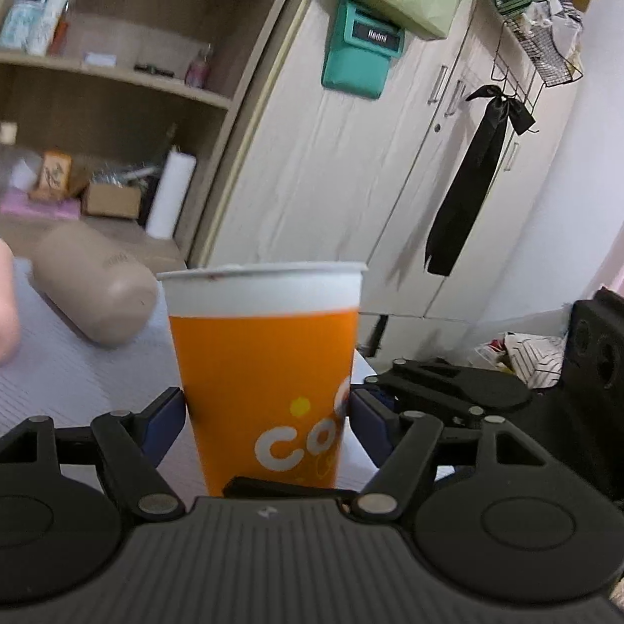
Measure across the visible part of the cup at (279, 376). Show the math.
True span ≈ 5.9 cm
Edge pixels: (182, 384), (350, 371)
Span in pixels = √((350 − 182)² + (384 − 371)²) = 169 px
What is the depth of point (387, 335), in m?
1.09
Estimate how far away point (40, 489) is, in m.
0.06
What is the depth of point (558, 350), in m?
0.68
